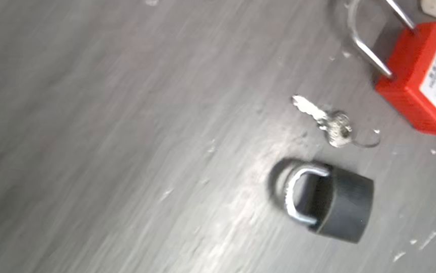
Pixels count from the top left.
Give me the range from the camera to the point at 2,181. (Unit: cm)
12.1 centimetres from the camera.
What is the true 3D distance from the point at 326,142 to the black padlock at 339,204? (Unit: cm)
About 2.9 centimetres, straight-line.
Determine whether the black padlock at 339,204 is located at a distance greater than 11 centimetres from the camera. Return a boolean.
true
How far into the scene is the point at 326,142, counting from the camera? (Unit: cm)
I'd say 17.2 centimetres.
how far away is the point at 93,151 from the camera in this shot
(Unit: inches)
Looks like 5.2 inches.
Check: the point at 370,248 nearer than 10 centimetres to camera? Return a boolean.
false
